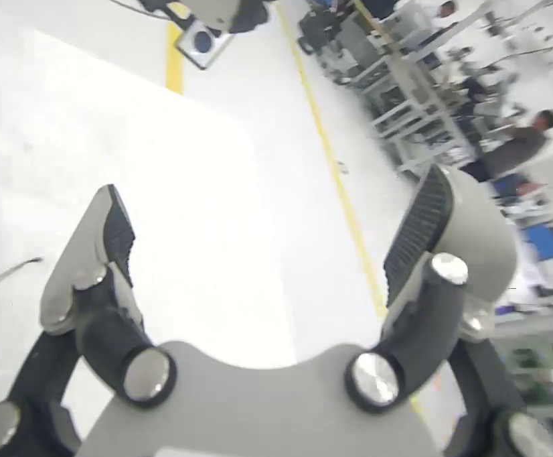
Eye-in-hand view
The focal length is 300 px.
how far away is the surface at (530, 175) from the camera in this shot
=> 5158 mm.
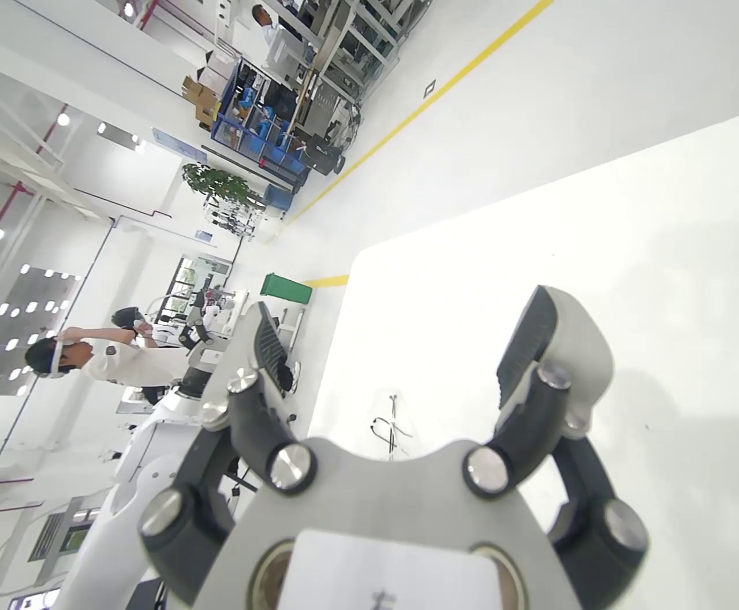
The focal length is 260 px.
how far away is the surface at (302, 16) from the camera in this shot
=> 3308 mm.
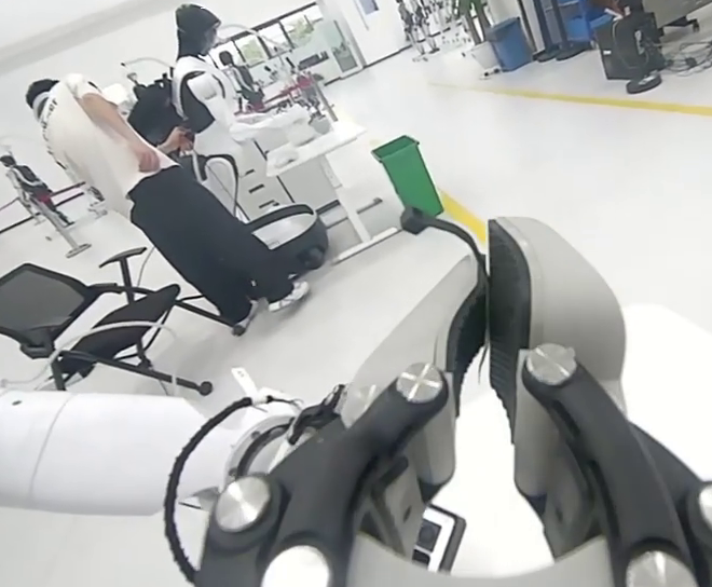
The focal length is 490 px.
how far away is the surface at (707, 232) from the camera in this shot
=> 1520 mm.
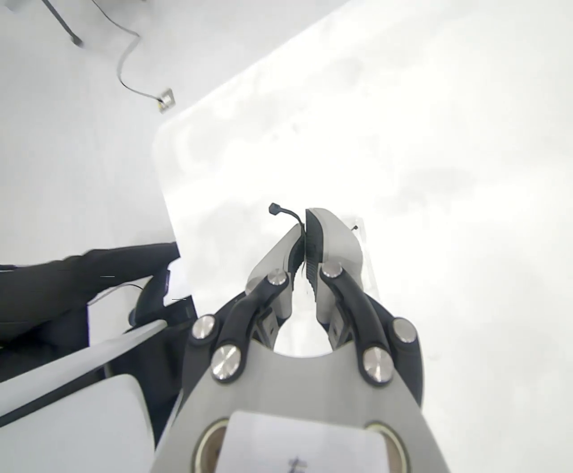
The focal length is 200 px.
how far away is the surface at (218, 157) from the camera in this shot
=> 317 mm.
